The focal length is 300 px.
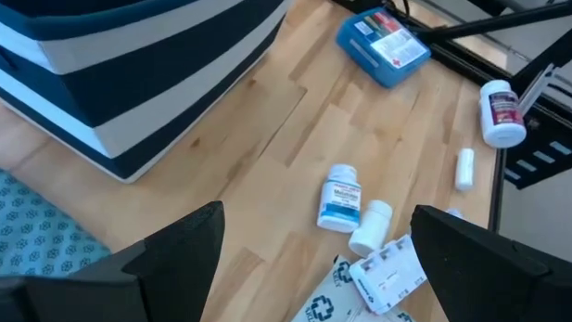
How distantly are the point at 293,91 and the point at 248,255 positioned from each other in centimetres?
28.7

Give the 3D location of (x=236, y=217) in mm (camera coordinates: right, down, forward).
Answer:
(-63, 73, 388)

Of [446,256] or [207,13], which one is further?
[207,13]

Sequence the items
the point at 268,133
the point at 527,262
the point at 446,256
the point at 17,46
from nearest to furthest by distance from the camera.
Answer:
the point at 527,262 < the point at 446,256 < the point at 17,46 < the point at 268,133

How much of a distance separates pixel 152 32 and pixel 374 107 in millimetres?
428

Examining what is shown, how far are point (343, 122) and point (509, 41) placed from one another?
0.583 meters

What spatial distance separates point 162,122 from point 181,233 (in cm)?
27.4

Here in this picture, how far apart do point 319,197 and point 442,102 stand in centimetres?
37.1

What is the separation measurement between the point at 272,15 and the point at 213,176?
0.228 m

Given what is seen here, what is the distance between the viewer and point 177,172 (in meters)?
0.397

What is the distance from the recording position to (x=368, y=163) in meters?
0.484

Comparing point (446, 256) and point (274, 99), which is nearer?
point (446, 256)

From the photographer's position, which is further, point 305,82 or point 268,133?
point 305,82

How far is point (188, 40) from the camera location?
0.253m

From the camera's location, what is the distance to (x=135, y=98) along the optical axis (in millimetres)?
246

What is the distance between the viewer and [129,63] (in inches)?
8.23

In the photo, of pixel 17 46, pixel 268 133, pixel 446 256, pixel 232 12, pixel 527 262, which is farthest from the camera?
pixel 268 133

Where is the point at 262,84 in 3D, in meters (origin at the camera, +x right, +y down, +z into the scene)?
(-0.039, -0.128, 0.509)

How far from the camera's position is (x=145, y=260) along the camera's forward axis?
2.52 inches

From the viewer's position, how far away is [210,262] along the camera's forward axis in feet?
0.302

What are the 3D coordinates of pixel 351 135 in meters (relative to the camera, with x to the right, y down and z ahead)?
(0.111, -0.042, 0.504)

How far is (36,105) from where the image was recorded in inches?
10.56

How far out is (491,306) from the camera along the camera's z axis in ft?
0.222
